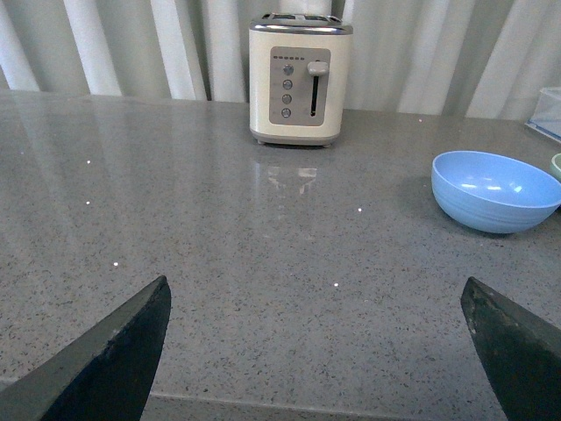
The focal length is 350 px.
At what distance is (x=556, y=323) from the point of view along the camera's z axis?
0.280 meters

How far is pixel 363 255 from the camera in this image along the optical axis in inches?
13.70

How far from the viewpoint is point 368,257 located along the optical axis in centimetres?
34.6

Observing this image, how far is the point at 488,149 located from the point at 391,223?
350 millimetres

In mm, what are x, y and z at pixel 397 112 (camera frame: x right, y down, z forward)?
(271, -238, 805)

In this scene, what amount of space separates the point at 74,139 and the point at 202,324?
0.494 m

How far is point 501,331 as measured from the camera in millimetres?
84

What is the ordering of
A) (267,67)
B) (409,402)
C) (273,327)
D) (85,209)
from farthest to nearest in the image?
(267,67)
(85,209)
(273,327)
(409,402)

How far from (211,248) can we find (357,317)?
0.511 ft

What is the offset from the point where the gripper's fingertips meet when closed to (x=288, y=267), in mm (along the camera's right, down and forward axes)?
(-1, 27, 228)

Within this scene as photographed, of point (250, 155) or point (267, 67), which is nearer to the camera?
point (267, 67)

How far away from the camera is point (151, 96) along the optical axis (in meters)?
0.856

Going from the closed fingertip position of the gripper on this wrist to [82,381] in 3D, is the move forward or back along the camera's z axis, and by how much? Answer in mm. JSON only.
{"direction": "back", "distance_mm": 39}

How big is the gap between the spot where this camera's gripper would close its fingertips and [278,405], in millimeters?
152

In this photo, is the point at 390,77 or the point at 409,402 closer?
the point at 409,402

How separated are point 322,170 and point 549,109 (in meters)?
0.523

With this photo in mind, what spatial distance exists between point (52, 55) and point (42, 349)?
2.667 feet

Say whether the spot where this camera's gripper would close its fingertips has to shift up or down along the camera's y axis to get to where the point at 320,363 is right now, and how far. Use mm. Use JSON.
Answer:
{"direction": "down", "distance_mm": 82}

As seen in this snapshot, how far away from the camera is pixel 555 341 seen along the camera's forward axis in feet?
0.240

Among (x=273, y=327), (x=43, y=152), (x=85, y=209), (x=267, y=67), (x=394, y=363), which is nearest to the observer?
(x=394, y=363)

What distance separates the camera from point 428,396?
22.5cm

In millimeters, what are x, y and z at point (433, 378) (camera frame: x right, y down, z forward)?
(104, 110, 236)

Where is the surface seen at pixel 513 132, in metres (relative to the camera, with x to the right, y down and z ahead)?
(0.475, -0.169, 0.706)

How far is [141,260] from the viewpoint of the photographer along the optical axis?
1.090ft

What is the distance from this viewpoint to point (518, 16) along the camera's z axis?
656 mm

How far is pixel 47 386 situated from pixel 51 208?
1.364 ft
